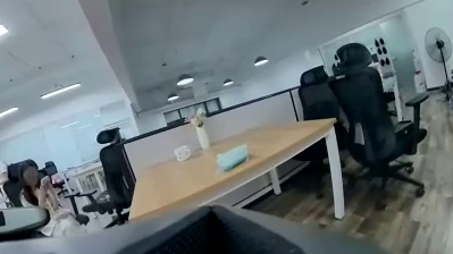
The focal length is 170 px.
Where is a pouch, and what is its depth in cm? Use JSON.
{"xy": [233, 159], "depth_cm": 74.0}
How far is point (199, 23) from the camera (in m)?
4.002
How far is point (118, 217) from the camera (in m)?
1.739
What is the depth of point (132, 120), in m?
5.280
